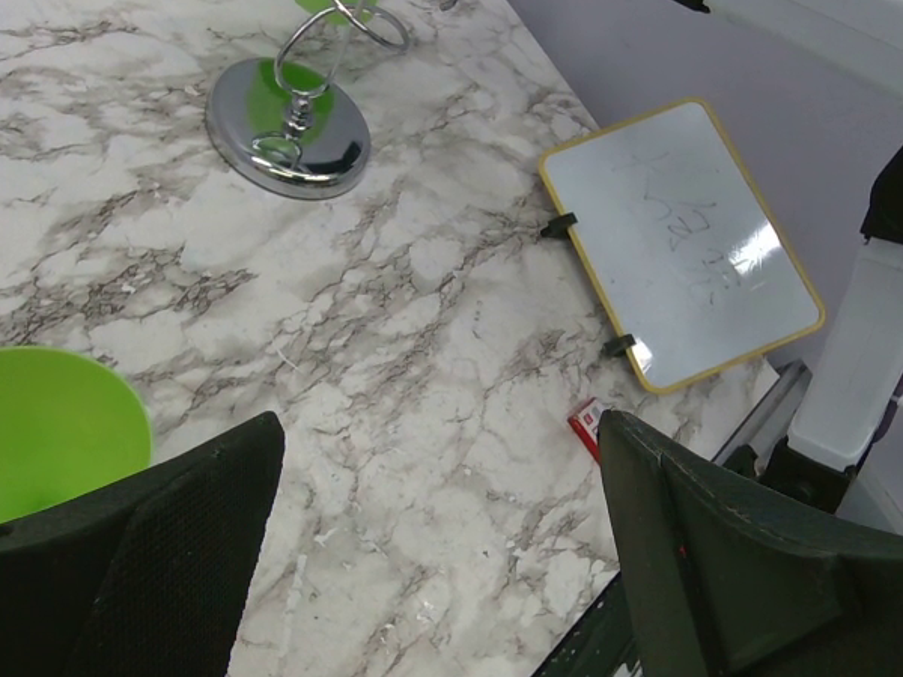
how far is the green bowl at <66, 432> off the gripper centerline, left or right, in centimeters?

18 centimeters left

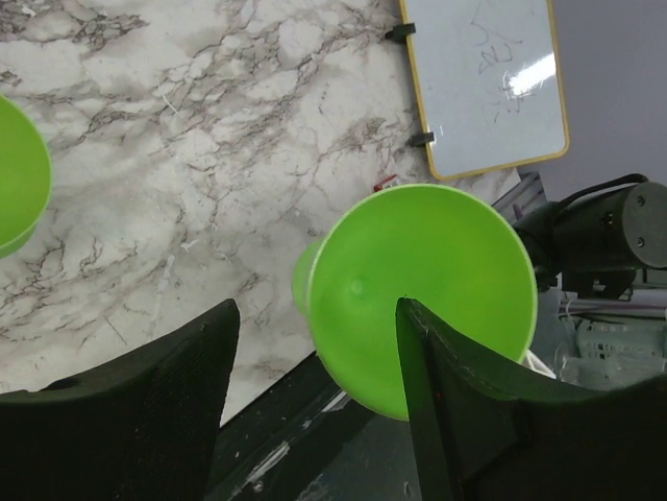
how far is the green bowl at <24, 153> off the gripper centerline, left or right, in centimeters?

15 centimeters left

